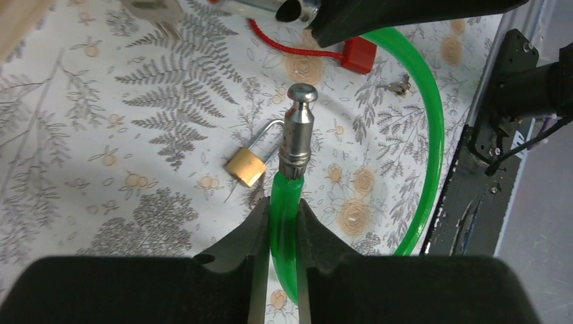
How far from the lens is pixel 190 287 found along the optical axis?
35 millimetres

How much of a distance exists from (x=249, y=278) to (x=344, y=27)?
0.104 meters

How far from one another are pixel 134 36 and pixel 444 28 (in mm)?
367

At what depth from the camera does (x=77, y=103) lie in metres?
0.226

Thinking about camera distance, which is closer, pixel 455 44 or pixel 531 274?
pixel 455 44

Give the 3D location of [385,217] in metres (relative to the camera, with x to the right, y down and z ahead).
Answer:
(0.114, 0.062, 0.337)

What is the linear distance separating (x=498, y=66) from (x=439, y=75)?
10.9 cm

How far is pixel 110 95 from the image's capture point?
23.5 centimetres

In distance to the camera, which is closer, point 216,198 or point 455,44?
point 216,198

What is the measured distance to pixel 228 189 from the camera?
0.270m

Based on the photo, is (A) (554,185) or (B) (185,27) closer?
(B) (185,27)

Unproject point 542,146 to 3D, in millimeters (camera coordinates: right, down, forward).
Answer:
(400, -30, 451)

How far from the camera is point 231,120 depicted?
272mm

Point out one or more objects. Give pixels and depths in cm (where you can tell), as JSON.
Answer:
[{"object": "green cable", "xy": [284, 223]}, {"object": "metal pin", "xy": [298, 127], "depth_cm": 9.1}]

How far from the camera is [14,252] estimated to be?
0.211m

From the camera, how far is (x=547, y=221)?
45.2cm

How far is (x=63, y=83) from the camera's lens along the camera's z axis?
22.3 cm

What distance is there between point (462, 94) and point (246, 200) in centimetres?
32.2
